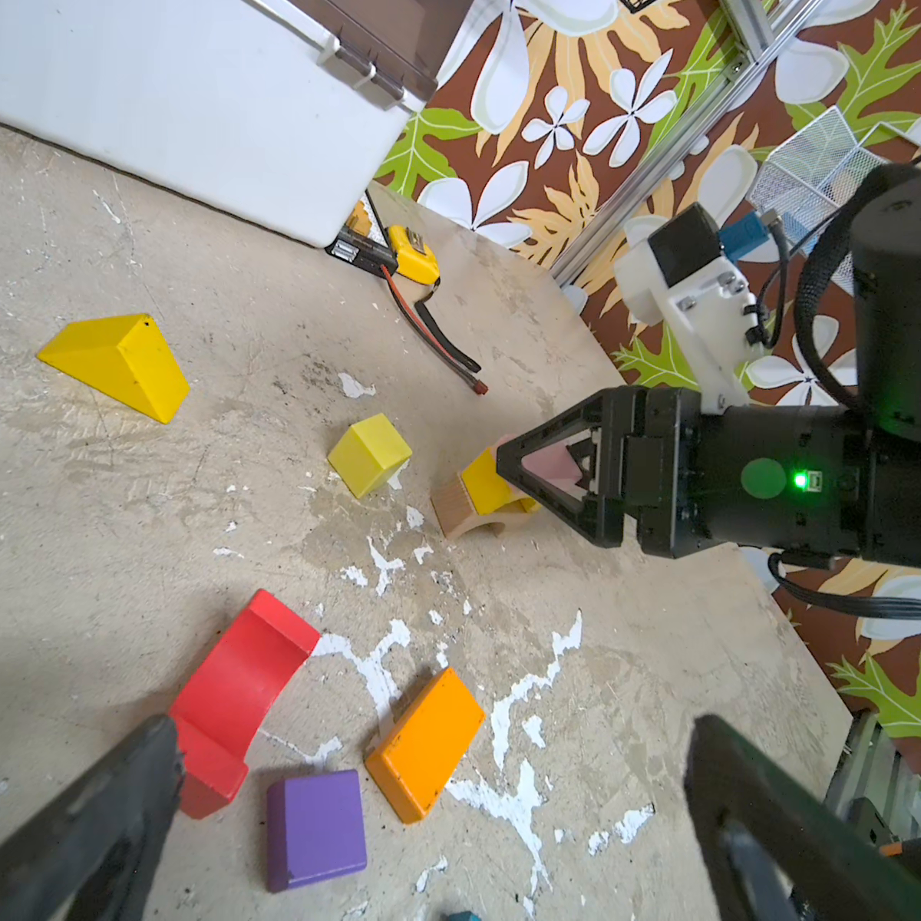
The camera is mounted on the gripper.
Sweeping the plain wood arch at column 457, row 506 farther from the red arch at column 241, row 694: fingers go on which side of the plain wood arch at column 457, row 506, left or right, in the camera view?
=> left
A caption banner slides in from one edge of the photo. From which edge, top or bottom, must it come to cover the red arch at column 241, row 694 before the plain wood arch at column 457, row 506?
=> bottom
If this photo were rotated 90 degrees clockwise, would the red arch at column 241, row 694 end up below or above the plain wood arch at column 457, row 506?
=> above
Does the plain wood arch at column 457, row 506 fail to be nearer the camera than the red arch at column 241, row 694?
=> yes
